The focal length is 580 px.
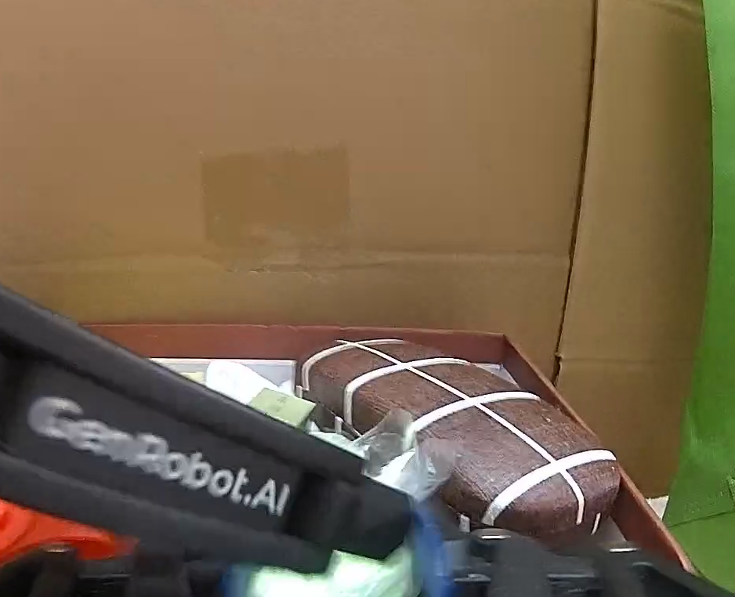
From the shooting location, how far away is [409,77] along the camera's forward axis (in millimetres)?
236

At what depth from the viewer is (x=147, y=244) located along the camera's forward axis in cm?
24.2

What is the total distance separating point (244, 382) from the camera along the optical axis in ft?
0.69

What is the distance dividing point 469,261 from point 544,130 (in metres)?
0.07

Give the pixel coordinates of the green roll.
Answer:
[325, 587]

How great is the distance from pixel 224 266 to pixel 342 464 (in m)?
0.19

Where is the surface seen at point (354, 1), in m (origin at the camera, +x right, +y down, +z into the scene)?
(-0.004, -0.125, 0.223)

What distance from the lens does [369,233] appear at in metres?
0.26

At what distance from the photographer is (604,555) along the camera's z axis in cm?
8.4

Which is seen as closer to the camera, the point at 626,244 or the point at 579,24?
the point at 579,24

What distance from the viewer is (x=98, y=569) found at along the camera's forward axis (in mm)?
75

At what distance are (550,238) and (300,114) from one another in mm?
127

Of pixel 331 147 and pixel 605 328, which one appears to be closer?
pixel 331 147

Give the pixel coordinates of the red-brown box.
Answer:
(645,522)

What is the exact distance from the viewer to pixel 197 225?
0.797 ft

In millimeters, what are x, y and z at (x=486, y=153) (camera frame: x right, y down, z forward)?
(53, -65, 251)

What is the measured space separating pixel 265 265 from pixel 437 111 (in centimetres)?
10.1

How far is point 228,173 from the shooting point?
0.782 ft
